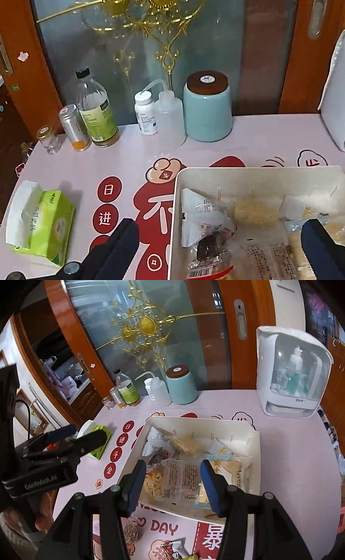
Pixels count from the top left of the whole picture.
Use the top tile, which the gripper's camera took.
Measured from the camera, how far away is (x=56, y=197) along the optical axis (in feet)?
1.243

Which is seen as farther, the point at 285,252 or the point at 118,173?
the point at 118,173

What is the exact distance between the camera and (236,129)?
1.778 ft

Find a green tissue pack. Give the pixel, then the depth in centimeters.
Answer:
(41, 226), 33.1 centimeters

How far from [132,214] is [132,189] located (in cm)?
5.7

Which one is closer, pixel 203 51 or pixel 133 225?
pixel 133 225

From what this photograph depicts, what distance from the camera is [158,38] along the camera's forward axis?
0.484 m

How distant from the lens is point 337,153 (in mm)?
445

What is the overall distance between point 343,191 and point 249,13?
16.73 inches

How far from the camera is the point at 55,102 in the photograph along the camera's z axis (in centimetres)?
55.8

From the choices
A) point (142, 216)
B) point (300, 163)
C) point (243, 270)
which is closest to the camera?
point (243, 270)

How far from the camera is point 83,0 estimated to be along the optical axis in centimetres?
41.6

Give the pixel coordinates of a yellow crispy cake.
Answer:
(254,212)

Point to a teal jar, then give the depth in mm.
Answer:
[208,108], 457 mm

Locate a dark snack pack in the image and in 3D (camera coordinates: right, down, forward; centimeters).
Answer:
(210, 247), at (5.0, 15.3, 29.8)

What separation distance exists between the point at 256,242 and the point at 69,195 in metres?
0.388

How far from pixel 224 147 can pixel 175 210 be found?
235 millimetres

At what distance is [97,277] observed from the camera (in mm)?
72

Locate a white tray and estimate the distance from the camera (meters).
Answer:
(178, 217), 0.319 meters

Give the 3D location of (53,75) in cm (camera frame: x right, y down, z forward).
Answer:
(-31.7, -17.1, 52.6)

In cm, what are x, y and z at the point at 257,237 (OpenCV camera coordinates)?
(12.2, 14.5, 29.9)

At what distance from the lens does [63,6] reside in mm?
416
